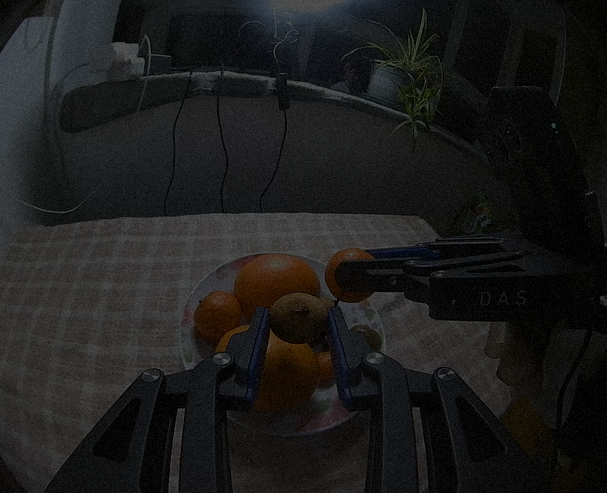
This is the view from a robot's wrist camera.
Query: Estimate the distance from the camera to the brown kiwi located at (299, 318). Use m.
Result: 0.111 m
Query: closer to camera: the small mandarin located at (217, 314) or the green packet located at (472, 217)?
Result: the small mandarin
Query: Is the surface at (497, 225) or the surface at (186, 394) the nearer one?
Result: the surface at (186, 394)
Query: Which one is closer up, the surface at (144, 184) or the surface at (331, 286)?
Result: the surface at (331, 286)
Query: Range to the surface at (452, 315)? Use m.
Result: 0.077 m
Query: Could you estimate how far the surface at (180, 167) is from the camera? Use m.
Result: 0.389 m
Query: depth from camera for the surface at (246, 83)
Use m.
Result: 0.330 m
